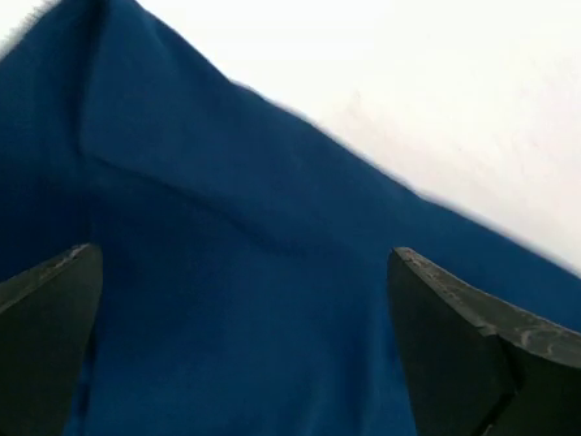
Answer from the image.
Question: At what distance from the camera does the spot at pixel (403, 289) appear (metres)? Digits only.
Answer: 0.135

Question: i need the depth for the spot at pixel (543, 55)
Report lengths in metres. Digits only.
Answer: 0.334

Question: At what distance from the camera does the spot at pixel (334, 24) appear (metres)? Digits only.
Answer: 0.258

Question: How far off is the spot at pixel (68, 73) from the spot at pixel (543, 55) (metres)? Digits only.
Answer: 0.290

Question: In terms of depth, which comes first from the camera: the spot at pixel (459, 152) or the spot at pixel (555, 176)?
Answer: spot at pixel (459, 152)

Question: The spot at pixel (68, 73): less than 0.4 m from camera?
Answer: yes

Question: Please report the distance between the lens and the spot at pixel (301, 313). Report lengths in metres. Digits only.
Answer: 0.280

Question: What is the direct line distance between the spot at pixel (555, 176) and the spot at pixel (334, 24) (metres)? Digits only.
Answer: 0.212

